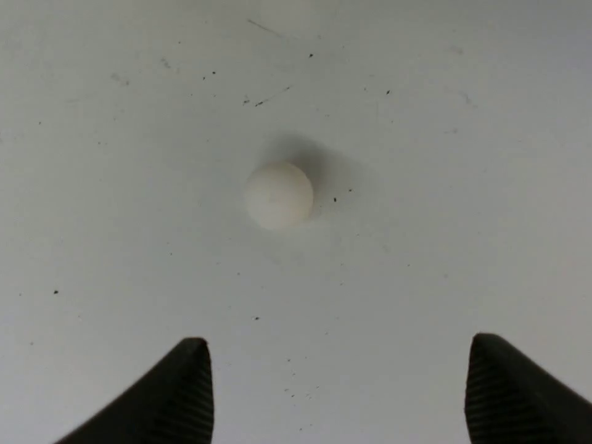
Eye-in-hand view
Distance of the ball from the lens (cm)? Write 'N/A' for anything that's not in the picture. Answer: Its depth is about 34.4 centimetres.
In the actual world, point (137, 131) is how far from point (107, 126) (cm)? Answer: Somewhere around 1.8 centimetres.
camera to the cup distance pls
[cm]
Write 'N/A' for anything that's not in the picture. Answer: N/A
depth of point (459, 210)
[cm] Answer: Close to 34.6 centimetres.
